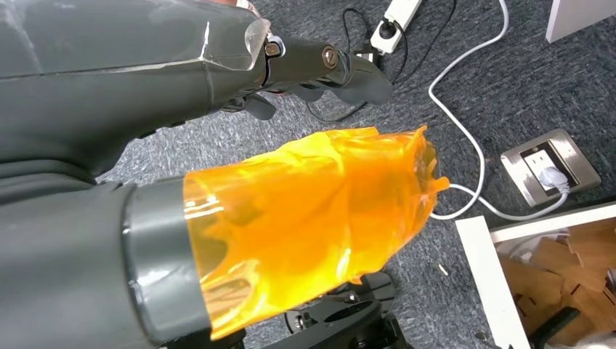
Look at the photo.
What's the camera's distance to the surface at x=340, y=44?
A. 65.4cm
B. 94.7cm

A.

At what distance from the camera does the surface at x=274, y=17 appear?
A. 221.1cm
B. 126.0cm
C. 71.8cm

C.

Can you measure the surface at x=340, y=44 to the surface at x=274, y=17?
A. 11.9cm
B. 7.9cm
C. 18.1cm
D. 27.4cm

C.

